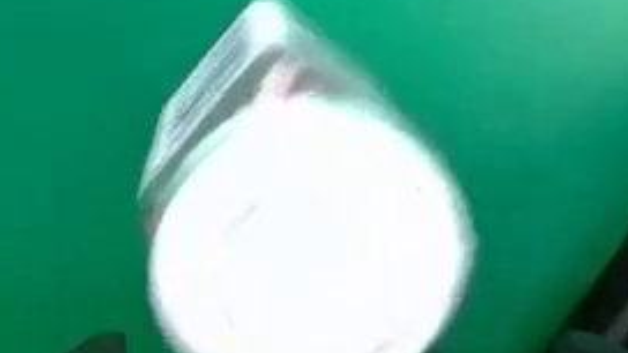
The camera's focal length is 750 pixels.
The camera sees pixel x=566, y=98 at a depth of 8.6 in.
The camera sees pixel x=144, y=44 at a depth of 7.9 in.
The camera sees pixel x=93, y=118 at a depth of 8.2 in.
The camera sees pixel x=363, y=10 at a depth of 8.0 in.
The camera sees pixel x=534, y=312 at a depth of 9.7 in.
